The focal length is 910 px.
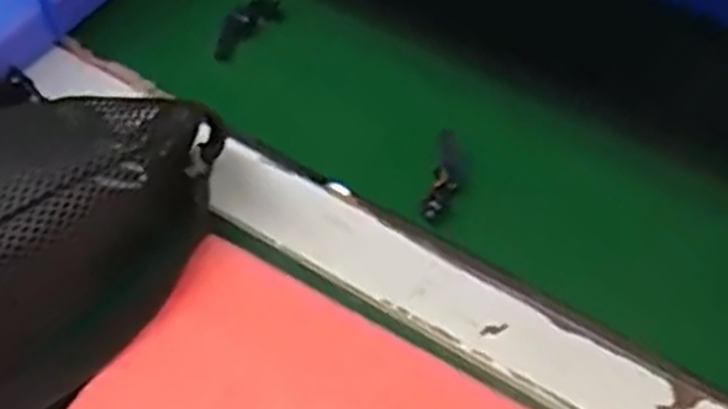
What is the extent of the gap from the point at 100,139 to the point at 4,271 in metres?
0.08

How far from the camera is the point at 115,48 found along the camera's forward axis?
1.986ft

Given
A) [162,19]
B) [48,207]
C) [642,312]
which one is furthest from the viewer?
[162,19]

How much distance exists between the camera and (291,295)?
16.91 inches

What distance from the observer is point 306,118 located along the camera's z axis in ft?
1.77

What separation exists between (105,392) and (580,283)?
0.878 feet

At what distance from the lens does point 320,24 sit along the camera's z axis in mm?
541

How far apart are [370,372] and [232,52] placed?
215 mm

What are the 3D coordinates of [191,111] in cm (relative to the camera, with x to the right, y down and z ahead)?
(-8.0, -4.3, 42.2)

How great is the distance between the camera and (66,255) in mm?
399

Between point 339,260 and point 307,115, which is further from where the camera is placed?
point 307,115

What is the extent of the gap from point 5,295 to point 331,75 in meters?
0.23

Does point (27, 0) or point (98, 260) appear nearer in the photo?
point (98, 260)

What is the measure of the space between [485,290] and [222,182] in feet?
0.46

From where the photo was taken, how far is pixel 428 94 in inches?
21.68

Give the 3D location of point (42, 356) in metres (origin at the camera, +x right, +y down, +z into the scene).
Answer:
(-0.143, 0.068, 0.406)

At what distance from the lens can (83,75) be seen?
515 millimetres

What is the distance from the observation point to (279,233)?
0.45 m

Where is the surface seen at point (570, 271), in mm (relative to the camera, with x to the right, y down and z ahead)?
(118, 38, 523)

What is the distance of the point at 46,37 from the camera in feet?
1.70

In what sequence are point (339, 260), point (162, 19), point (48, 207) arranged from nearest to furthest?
1. point (48, 207)
2. point (339, 260)
3. point (162, 19)

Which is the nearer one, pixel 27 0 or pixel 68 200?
pixel 68 200

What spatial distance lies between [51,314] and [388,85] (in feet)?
0.79
